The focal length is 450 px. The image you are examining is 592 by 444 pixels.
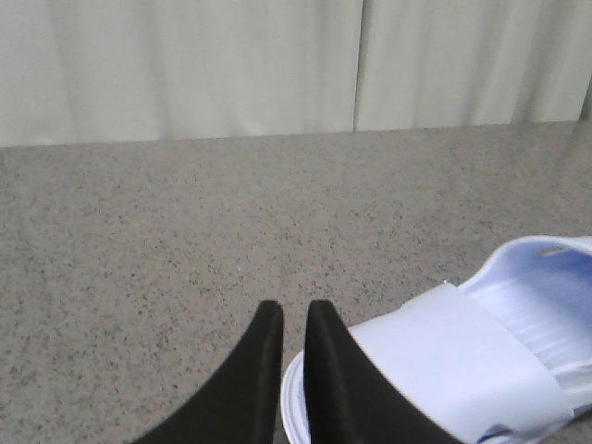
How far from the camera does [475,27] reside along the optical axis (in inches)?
24.73

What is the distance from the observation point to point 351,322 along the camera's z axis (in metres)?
0.33

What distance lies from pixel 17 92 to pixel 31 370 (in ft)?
1.16

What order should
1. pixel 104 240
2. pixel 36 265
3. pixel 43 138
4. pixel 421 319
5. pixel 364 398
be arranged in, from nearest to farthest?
pixel 364 398, pixel 421 319, pixel 36 265, pixel 104 240, pixel 43 138

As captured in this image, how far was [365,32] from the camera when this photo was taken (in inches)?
22.99

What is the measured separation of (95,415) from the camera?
25.3 cm

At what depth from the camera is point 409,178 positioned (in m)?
0.53

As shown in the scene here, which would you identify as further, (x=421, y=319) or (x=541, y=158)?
(x=541, y=158)

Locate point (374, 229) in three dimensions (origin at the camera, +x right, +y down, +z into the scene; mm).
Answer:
(74, 25, 434)

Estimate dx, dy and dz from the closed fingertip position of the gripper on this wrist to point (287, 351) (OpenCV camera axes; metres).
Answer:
(-0.006, 0.064, 0.184)

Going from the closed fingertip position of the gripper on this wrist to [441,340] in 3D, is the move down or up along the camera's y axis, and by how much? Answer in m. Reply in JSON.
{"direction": "down", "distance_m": 0.039}

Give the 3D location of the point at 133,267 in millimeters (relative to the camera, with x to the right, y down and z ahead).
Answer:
(-129, 51, 363)

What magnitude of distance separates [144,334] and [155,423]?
6.7 centimetres

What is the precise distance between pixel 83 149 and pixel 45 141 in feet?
0.15

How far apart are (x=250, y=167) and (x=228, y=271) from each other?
0.19 m

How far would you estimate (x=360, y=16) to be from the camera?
1.875ft

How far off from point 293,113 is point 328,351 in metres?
0.55

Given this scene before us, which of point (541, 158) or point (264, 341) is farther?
point (541, 158)

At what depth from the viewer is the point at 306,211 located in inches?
17.85

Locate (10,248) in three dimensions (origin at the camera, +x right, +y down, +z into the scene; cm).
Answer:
(-23.2, 3.6, 37.3)

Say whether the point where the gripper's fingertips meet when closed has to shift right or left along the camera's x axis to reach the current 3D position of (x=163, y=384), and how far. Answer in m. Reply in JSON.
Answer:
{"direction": "left", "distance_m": 0.079}

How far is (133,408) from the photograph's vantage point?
25.9 centimetres

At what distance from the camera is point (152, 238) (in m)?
0.40

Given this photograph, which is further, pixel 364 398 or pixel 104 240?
pixel 104 240

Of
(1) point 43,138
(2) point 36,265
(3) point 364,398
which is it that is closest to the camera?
(3) point 364,398

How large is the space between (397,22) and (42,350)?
0.53 meters

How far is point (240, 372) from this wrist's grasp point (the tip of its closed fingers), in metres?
0.04
